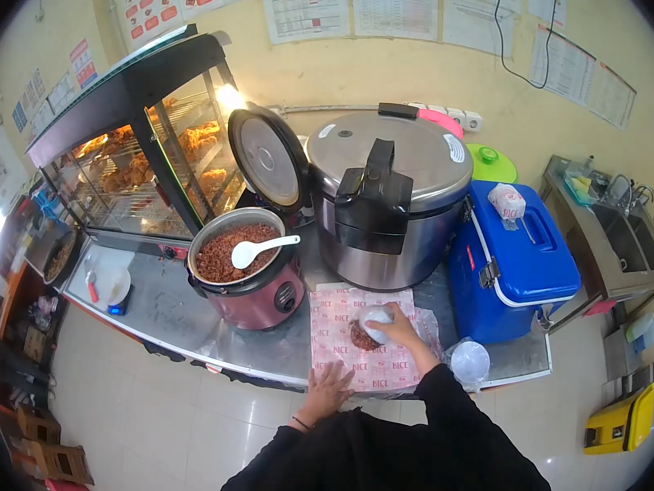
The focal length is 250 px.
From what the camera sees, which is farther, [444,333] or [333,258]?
[333,258]

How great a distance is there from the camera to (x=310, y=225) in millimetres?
809

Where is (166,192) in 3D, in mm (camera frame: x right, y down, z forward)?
(-368, -120, 487)

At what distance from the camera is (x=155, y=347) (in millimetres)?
1187

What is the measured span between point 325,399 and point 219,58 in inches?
34.32

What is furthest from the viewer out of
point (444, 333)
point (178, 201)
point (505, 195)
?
point (444, 333)

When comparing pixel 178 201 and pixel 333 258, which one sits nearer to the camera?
pixel 178 201

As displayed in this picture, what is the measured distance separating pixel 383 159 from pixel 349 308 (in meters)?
0.398

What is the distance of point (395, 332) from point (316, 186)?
1.094 feet

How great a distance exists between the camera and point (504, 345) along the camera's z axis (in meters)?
0.490

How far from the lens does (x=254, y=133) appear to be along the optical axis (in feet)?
1.631

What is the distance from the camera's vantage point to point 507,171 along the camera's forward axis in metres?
0.575

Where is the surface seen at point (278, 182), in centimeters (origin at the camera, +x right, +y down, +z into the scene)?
(-11.1, -14.3, 55.4)

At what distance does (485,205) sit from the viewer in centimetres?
45.3

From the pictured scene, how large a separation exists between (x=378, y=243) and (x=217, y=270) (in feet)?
1.221

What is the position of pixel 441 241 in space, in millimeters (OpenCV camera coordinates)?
(278, -10, 568)

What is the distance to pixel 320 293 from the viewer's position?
2.221ft

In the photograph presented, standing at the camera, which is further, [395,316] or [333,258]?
[333,258]

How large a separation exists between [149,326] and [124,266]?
31.6cm

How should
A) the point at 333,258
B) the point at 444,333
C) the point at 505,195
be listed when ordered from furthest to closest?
the point at 333,258
the point at 444,333
the point at 505,195

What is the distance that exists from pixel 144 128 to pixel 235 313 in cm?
48.1

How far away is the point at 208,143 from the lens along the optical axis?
594 millimetres

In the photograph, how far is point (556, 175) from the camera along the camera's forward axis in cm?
84.6
